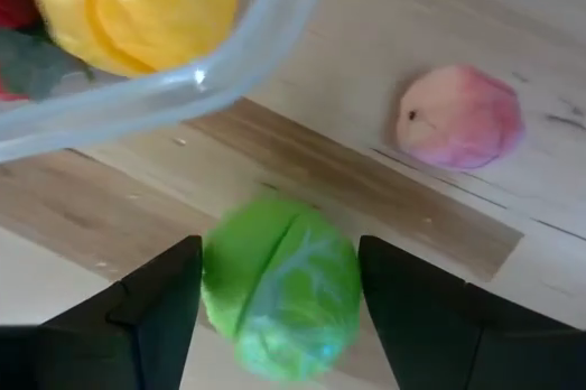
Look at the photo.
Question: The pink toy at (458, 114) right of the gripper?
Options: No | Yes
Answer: Yes

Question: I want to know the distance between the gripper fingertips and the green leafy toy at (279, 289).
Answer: 2.4 cm

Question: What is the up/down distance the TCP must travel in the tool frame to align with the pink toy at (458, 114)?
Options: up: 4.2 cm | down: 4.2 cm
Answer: up: 4.2 cm

